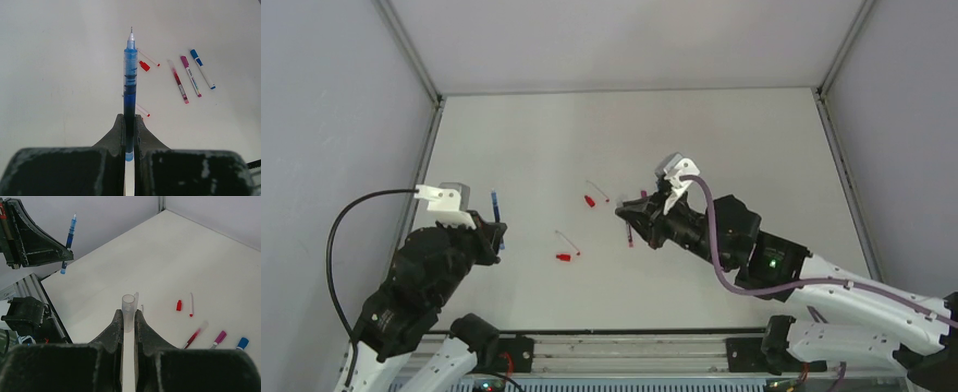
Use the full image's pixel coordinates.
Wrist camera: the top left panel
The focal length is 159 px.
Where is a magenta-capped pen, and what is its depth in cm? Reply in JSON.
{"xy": [190, 75], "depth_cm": 48.6}
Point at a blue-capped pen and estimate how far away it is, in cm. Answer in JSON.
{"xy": [202, 68], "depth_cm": 50.5}
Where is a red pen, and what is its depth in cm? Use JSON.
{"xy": [178, 81], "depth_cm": 46.9}
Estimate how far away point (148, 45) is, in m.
0.494
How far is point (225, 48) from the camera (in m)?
0.571
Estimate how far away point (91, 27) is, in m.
0.467
